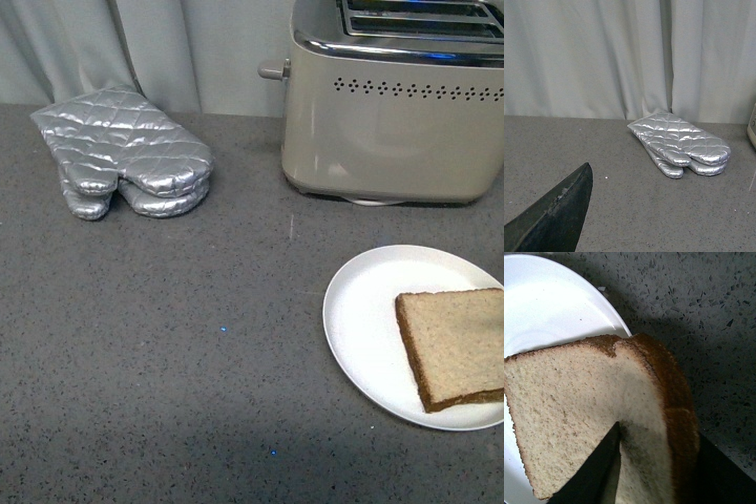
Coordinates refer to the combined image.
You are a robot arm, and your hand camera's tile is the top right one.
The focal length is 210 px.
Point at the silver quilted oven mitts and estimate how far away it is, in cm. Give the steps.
Pixel: (679, 144)
Opposite edges: (628, 123), (721, 172)
Size in pixels = sqrt((721 - 628)^2 + (172 - 123)^2) = 105 px
Actual size ≈ 28.0 cm
Depth = focal length * actual size / size in pixels = 210 * 28.0 / 105 = 56.0 cm
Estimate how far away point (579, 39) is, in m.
0.560
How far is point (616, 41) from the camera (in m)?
0.569
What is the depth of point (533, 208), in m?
0.069
